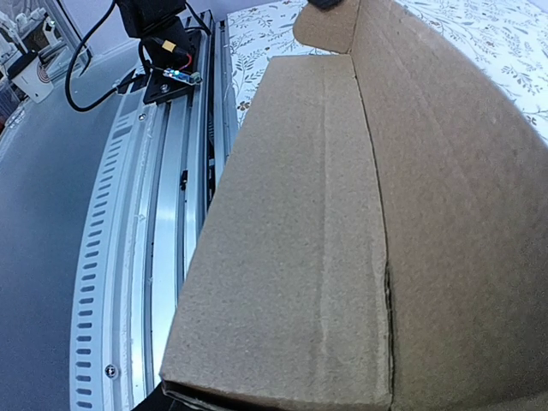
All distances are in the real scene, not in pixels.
Query: Compute the norm of the vector from the spot at (248, 184) to the spot at (354, 390).
Result: 2.4 inches
Query: What distance separates the spot at (187, 310) from the camera?
Result: 2.4 inches
Query: Which sits in front relative to the camera, the spot at (248, 184) or the spot at (204, 95)?
Result: the spot at (248, 184)
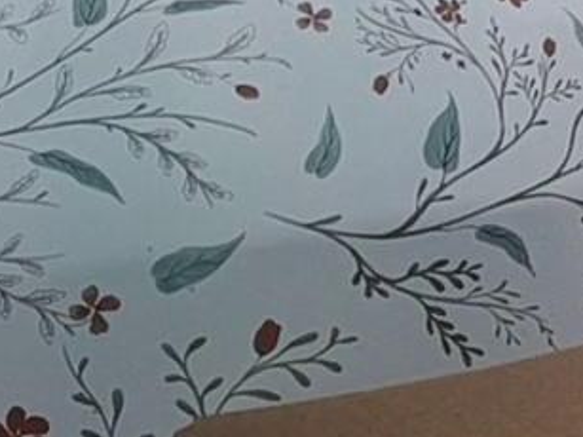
Query: Compute the norm of the vector from the spot at (251, 82) to the spot at (428, 92).
Result: 2.6 inches
Query: What distance separates the spot at (2, 246) from the camera?
Result: 7.6 inches
Query: Which sits in front relative to the camera, the spot at (521, 84) or the spot at (158, 234)?
Result: the spot at (158, 234)
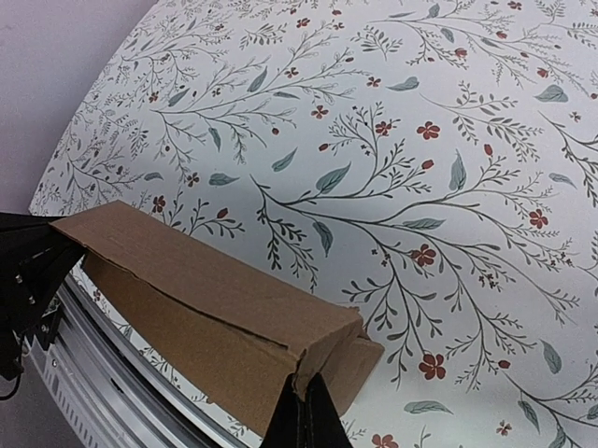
Query: Compute the norm of the vector from the spot at (491, 63) to the spot at (505, 169).
Result: 4.1 inches
Query: What distance separates the spot at (181, 217) from the camera?
Result: 11.0 inches
Query: Which sits in front relative to the camera, the spot at (164, 406) or the spot at (126, 81)?
Result: the spot at (164, 406)
